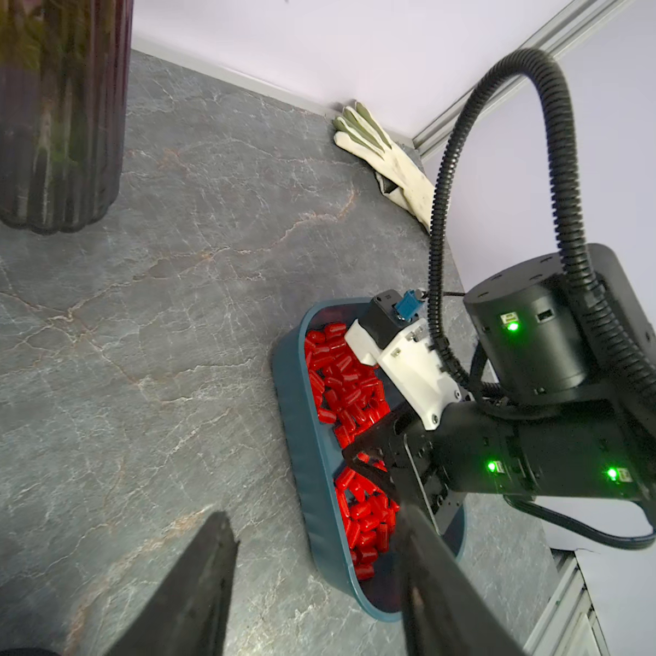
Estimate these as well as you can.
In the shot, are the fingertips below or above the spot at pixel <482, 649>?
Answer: In the shot, the fingertips are above the spot at pixel <482, 649>.
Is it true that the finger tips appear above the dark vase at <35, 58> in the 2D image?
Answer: No.
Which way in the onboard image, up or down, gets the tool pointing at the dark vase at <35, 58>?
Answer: Needs to go up.
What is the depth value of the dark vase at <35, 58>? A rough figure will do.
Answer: Roughly 175mm.
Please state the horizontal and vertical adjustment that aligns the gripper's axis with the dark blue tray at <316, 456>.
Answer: Go 7mm right and 128mm down.
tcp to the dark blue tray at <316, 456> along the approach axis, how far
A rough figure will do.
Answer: 150mm in the pointing direction.
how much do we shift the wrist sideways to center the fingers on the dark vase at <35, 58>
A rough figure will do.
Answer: It's 129mm left.
